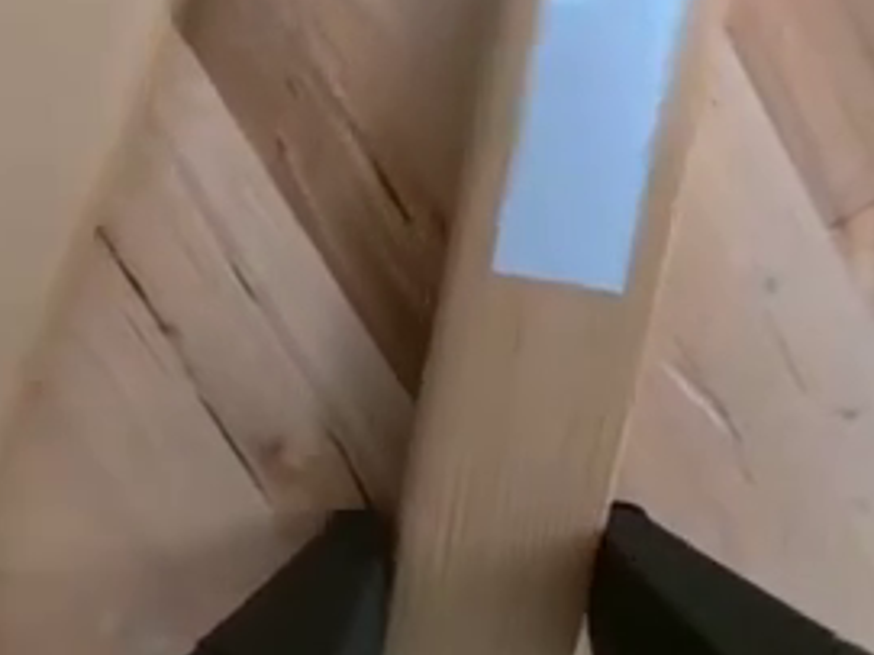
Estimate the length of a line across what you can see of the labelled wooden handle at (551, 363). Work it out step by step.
Real size: about 1.8 cm
Endpoints: (436, 338), (637, 383)
Apparent size = sqrt((637 - 436)^2 + (383 - 338)^2) = 206 px
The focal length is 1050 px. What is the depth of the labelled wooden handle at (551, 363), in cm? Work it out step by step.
Depth = focal length * real size / apparent size = 1050 * 1.8 / 206 = 9.2 cm
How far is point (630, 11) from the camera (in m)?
0.083
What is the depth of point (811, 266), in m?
0.089
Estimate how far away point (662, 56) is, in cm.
8.3
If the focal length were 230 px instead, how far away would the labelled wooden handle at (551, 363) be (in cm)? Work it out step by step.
Depth = focal length * real size / apparent size = 230 * 1.8 / 206 = 2.0 cm
